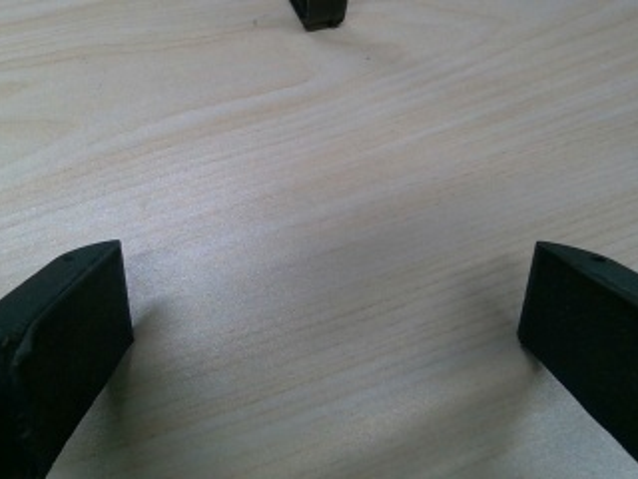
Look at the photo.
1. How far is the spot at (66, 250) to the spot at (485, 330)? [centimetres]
12 cm
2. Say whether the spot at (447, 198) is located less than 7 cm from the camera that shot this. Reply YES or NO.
NO
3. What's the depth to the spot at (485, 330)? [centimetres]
12 cm
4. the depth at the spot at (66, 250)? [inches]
5 in
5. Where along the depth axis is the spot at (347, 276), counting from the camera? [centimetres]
13 cm
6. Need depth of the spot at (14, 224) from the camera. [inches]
5 in
